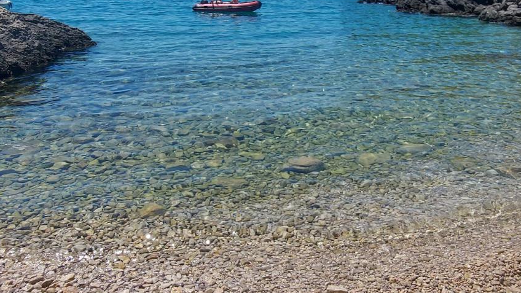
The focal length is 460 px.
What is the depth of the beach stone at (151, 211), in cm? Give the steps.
Endpoints: (137, 213), (164, 207)
Physical span ~ 39.7 cm
Span in the image = sqrt((164 - 137)**2 + (213 - 207)**2) = 28 px
Distance from the camera = focal length * physical span / span in the image = 460 * 39.7 / 28 = 652.2 cm
